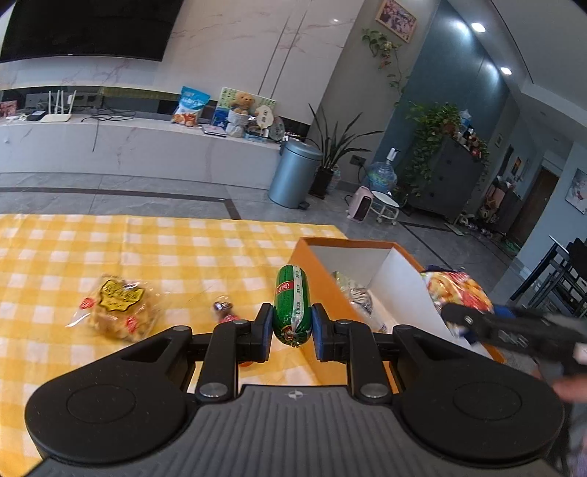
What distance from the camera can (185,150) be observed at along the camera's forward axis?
4.743 ft

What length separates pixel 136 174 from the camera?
1382mm

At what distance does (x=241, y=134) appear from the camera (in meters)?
1.65

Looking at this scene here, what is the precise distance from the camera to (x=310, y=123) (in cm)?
195.3

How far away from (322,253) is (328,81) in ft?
6.13

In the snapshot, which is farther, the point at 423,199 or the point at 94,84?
the point at 423,199

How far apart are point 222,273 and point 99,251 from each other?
0.20m

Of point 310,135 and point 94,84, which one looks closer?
point 94,84

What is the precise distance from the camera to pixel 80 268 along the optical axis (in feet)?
1.00

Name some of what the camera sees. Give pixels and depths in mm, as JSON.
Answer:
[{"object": "yellow checked tablecloth", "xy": [146, 250], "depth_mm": 394}, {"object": "orange-rimmed box", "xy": [371, 243], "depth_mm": 445}, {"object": "yellow pastry packet", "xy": [117, 308], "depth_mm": 254}, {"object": "green sausage stick", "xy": [292, 304], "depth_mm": 130}]

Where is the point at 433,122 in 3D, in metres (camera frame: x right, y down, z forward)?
(1.318, -1.181, 2.213)

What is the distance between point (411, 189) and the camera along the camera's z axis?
2569 mm

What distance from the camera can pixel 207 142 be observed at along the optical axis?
147.5 cm

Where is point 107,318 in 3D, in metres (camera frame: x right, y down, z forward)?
(-0.202, 0.078, 0.237)

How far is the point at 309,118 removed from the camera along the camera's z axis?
1.93 metres

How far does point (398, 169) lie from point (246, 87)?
5.597 ft

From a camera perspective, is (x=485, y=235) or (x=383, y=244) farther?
(x=485, y=235)

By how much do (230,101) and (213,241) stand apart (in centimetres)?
146.0
